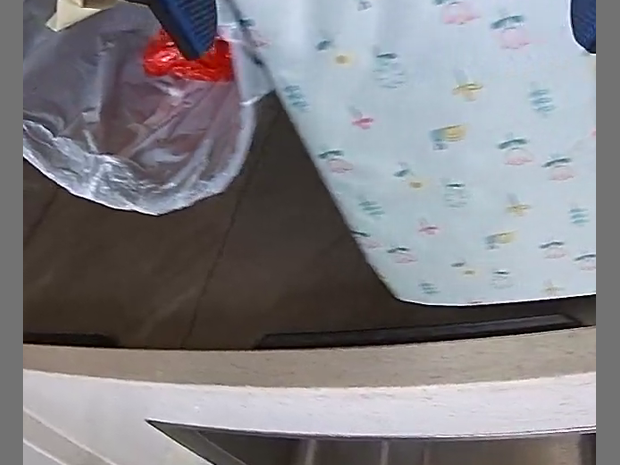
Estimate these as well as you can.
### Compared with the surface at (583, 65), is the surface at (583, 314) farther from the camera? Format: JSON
{"answer": true}

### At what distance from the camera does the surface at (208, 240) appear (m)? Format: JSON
{"answer_m": 0.683}

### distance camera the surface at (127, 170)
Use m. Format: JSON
{"answer_m": 0.416}

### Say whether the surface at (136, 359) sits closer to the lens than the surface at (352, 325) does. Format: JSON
{"answer": false}

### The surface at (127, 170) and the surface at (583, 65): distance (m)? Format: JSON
{"answer_m": 0.331}

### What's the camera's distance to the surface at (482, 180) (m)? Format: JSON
{"answer_m": 0.320}

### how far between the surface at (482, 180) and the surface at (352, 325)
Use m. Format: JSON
{"answer_m": 0.219}

